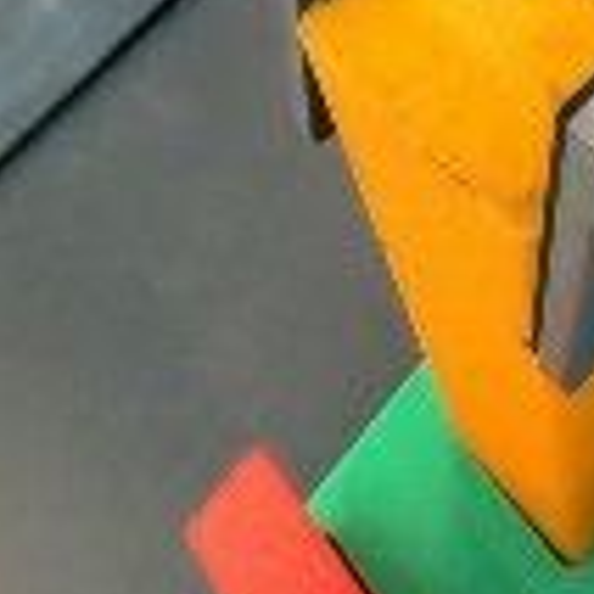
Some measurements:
- the spot at pixel <372, 288> depth (mm): 347
- viewer distance to the spot at pixel <221, 557> (mm): 211
- measured depth of the spot at pixel <288, 221> (mm): 375
- the spot at pixel <395, 70> camera range (mm): 135
- measured depth of the spot at pixel <137, 551> (mm): 339
